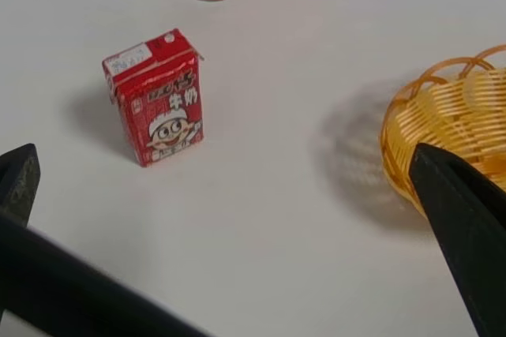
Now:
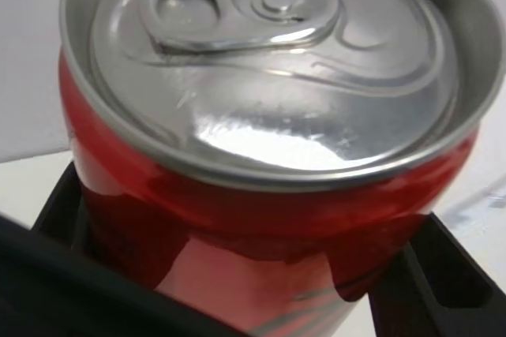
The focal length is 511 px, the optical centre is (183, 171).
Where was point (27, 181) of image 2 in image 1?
out of view
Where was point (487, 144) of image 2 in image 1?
out of view
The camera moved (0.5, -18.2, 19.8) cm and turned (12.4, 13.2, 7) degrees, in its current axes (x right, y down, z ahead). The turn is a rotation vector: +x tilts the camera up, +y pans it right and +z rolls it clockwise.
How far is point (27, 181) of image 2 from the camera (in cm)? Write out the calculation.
In image 1: out of view, so can't triangulate
Estimated depth ~ 32.5 cm
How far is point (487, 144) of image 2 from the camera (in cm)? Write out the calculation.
In image 1: out of view, so can't triangulate
Estimated depth ~ 37.4 cm
